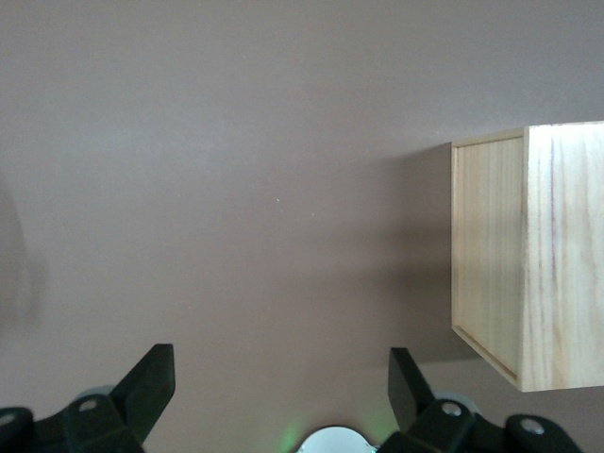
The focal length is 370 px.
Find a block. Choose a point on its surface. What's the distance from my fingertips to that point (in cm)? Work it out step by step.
Where the fingertips would meet: pixel (281, 368), depth ~ 16.4 cm
Block: pixel (527, 226), depth ~ 44.7 cm
Ahead = object depth - fingertip depth = 44.7 - 16.4 = 28.3 cm
Right of the fingertips ~ 28.4 cm
Down from the fingertips ~ -6.8 cm
Total distance = sqrt(ahead**2 + right**2 + down**2) = sqrt(28.3**2 + 28.4**2 + (-6.8)**2) = 40.7 cm
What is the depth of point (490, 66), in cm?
62.4
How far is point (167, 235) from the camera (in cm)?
64.3
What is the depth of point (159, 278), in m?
0.654
